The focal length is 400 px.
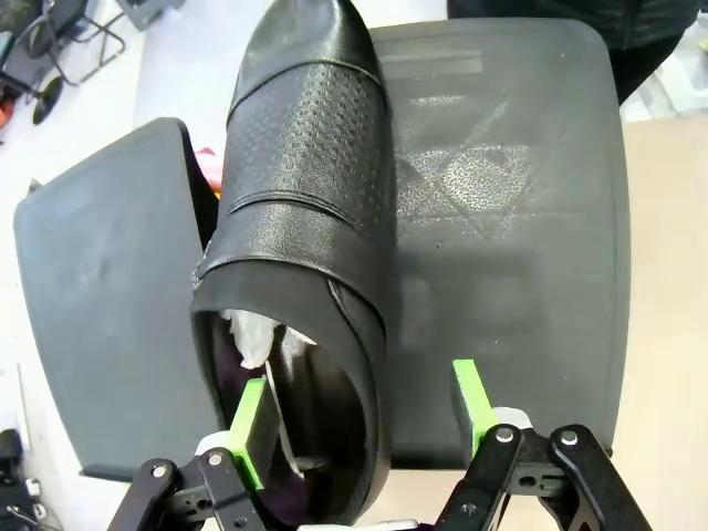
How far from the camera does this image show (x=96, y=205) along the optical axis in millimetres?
238

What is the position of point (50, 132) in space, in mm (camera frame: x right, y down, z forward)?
(-1878, -861, 1836)

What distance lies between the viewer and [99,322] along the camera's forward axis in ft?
0.822

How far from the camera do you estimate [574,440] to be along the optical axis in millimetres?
86

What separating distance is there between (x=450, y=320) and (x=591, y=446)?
12.1 centimetres

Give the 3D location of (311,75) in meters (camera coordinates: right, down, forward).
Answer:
(-0.019, -0.083, 0.155)

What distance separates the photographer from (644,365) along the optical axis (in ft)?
0.786

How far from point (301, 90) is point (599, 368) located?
203 millimetres

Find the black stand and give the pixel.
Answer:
[509,220]

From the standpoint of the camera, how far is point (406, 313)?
20.6cm

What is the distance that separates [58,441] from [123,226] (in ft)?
6.968

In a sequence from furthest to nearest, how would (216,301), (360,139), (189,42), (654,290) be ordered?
(189,42) > (654,290) > (360,139) > (216,301)

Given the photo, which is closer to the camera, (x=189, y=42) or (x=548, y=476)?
(x=548, y=476)

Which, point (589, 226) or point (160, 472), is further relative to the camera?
point (589, 226)

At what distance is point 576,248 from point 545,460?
13.0 cm

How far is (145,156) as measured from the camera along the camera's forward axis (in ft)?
0.738

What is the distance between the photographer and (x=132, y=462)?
259 mm

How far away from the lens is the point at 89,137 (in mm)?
1699
